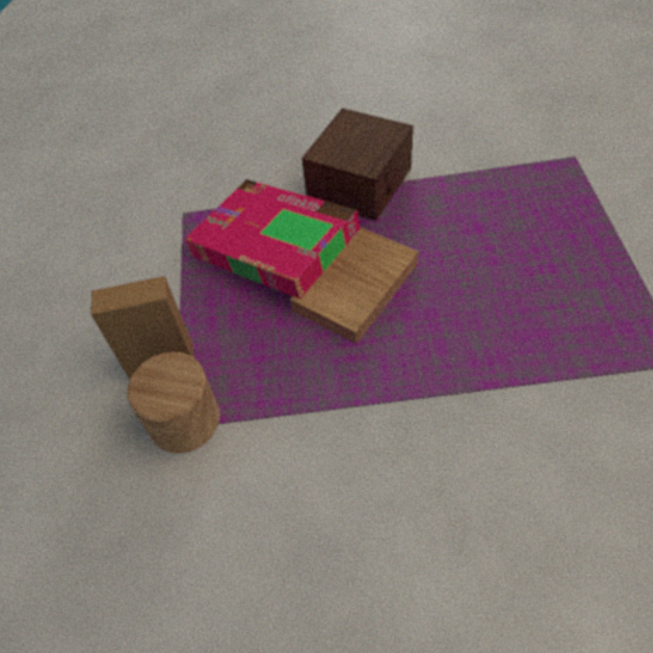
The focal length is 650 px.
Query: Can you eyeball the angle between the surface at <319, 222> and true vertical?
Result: 82 degrees
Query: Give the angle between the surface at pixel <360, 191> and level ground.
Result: 90 degrees
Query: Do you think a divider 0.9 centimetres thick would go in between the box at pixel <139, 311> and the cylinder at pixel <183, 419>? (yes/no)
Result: Yes
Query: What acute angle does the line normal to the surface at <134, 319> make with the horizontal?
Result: 0 degrees
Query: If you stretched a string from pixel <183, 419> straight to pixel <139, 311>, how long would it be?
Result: 7.2 centimetres
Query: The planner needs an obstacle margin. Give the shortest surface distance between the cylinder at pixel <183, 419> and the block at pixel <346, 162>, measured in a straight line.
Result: 19.4 centimetres
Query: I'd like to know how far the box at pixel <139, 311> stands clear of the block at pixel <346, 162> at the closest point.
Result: 16.5 centimetres
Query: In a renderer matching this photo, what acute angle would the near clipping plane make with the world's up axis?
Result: 54 degrees
